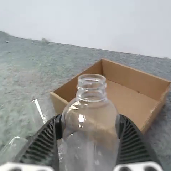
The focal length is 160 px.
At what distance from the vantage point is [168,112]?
280mm

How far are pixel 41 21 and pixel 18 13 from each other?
0.10 meters

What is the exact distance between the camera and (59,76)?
1.444ft

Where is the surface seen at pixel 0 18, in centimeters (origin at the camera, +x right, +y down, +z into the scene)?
(-38.3, -30.1, 75.9)

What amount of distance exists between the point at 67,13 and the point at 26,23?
223 mm

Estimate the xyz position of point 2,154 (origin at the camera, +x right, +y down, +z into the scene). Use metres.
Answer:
(-0.129, 0.106, 0.258)

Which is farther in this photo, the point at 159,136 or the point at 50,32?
the point at 50,32

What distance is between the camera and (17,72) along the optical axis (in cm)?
47.8

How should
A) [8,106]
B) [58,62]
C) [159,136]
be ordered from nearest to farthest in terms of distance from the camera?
[159,136] → [8,106] → [58,62]

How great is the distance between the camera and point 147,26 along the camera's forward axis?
449 millimetres

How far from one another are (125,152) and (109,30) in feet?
1.60

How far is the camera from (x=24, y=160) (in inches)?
3.22

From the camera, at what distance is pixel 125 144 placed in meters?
0.09

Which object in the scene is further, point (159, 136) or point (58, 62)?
point (58, 62)

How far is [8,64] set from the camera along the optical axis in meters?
0.52

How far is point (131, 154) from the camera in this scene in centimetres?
8.5

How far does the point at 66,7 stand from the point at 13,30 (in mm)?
339
